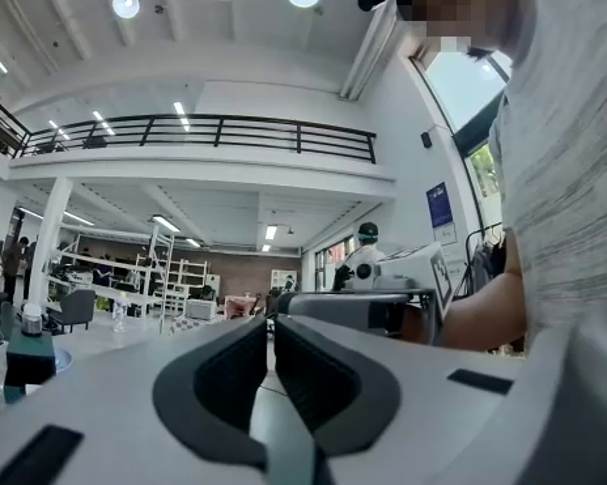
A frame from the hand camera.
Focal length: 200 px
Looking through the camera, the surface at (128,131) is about 2.46 m away.
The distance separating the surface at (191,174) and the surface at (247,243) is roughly 3.94 m.
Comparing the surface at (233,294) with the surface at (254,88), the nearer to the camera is the surface at (254,88).
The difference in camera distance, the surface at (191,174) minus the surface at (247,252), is -3.35 m.
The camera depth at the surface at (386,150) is 3.03 m.
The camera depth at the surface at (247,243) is 6.12 m.
